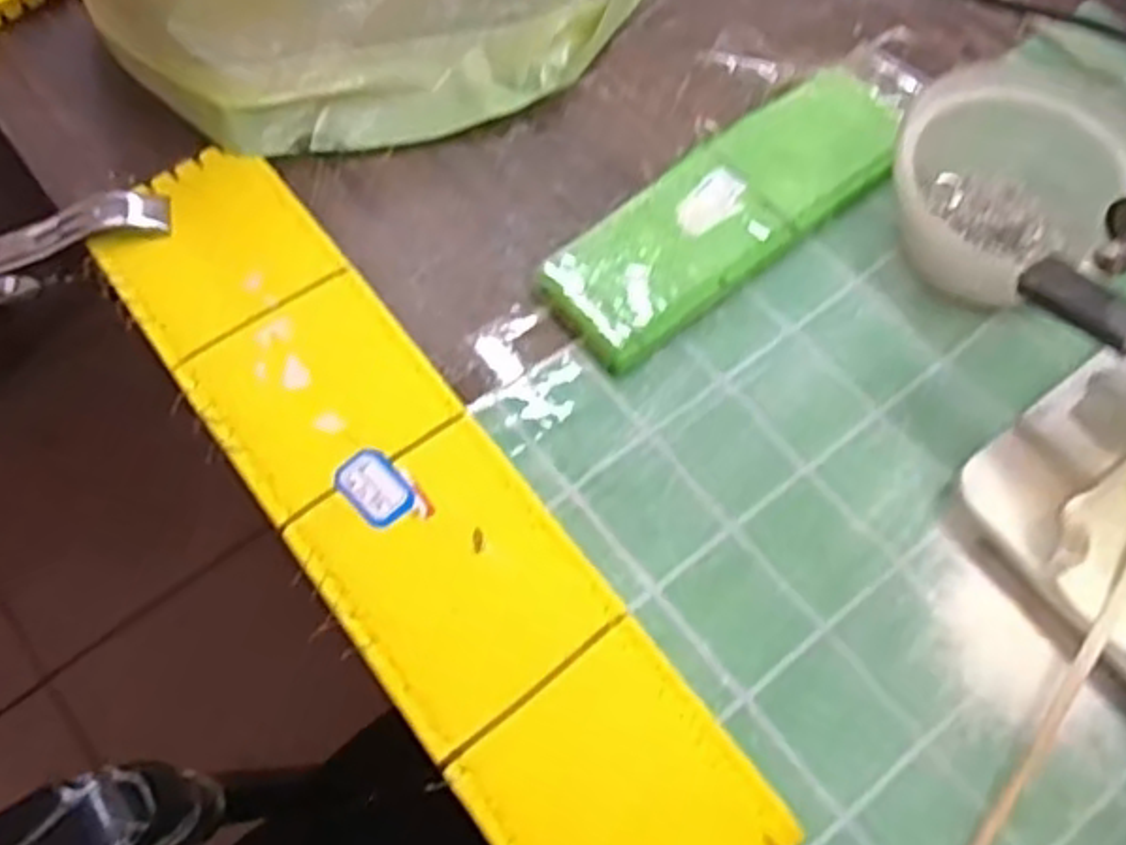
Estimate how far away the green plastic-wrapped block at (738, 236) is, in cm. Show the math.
Edges: (570, 331), (884, 91)
Actual size ≈ 16.9 cm
Apparent size = √((884 − 570)² + (331 − 91)²) = 395 px
Focal length ≈ 1060 px
Depth = focal length × actual size / apparent size = 1060 × 16.9 / 395 = 45.4 cm
